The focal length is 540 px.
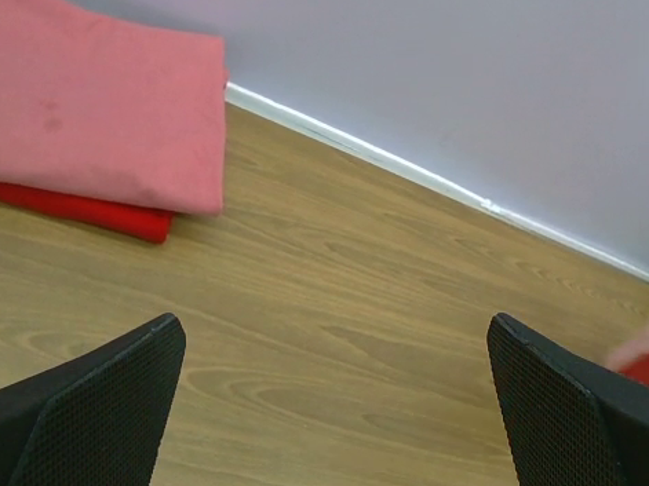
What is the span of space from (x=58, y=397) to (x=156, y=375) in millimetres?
41

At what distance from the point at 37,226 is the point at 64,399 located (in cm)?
39.2

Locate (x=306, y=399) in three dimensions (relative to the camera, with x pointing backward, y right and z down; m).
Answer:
(-0.448, -0.015, 0.131)

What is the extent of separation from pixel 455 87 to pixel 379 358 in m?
0.30

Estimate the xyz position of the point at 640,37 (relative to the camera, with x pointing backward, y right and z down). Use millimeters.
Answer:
(-511, 308, -201)

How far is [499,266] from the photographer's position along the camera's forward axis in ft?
2.10

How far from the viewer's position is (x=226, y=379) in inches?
16.95

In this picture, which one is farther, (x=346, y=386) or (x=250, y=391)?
(x=346, y=386)

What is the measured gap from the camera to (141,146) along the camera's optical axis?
44.6 cm

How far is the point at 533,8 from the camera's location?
50.7cm

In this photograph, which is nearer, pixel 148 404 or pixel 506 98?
pixel 148 404

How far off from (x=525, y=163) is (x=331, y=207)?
0.847 ft

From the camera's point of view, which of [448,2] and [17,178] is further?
[448,2]

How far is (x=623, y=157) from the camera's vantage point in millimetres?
624

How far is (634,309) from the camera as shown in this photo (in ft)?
2.33

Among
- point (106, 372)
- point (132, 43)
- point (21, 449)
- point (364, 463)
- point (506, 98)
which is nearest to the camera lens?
point (21, 449)

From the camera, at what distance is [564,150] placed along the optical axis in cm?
63.0

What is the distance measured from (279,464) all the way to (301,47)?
0.41 meters

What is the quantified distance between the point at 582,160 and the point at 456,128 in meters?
0.16

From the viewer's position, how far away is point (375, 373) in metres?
0.49

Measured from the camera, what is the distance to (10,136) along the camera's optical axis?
0.41 m

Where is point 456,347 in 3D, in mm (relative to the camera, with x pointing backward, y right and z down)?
(-545, 136, 108)

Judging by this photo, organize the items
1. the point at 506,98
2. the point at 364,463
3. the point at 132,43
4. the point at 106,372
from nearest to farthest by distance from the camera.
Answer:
the point at 106,372 < the point at 364,463 < the point at 132,43 < the point at 506,98
